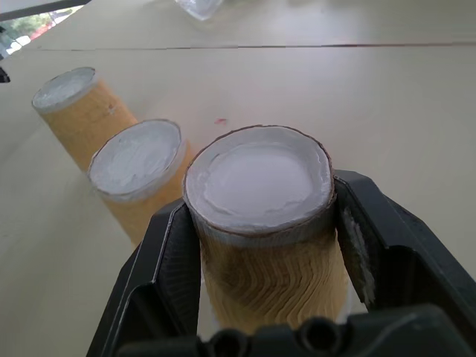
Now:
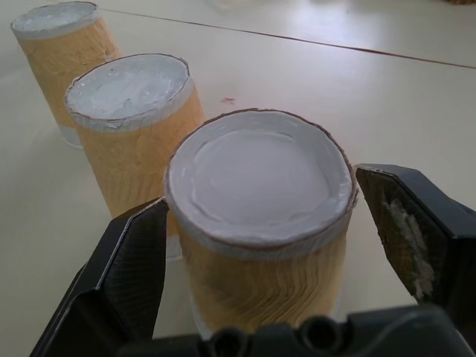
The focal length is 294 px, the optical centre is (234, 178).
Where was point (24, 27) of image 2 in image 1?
[42, 103]
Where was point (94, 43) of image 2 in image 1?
[99, 103]
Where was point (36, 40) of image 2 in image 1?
[52, 112]
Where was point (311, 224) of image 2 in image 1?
moved
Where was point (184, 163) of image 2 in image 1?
moved
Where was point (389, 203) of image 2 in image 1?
on the gripper
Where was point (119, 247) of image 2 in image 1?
on the gripper
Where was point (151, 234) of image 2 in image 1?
on the gripper
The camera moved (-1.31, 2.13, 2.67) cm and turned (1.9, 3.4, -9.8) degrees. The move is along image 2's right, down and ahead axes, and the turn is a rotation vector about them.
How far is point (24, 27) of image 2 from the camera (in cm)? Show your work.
In image 1: (42, 103)
Lens distortion: small
Without the rotation = (42, 103) rotated by (-1.9, -3.4, 9.8) degrees = (34, 77)
Disparity in y = 77 - 27 = 50 px
Pixels from centre = 77 - 178 = -101 px
Depth = (focal length * move down - pixels from centre * move ahead) / disparity = (294 * 2.13 - (-101) * 2.67) / 50 = (626.22 - (-269.67)) / 50 = 895.89 / 50 = 17.9 cm
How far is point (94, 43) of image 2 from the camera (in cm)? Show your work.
In image 1: (99, 103)
Lens distortion: small
Without the rotation = (99, 103) rotated by (-1.9, -3.4, 9.8) degrees = (93, 88)
Disparity in y = 88 - 43 = 45 px
Pixels from centre = 88 - 178 = -90 px
Depth = (focal length * move down - pixels from centre * move ahead) / disparity = (294 * 2.13 - (-90) * 2.67) / 45 = (626.22 - (-240.3)) / 45 = 866.52 / 45 = 19.3 cm
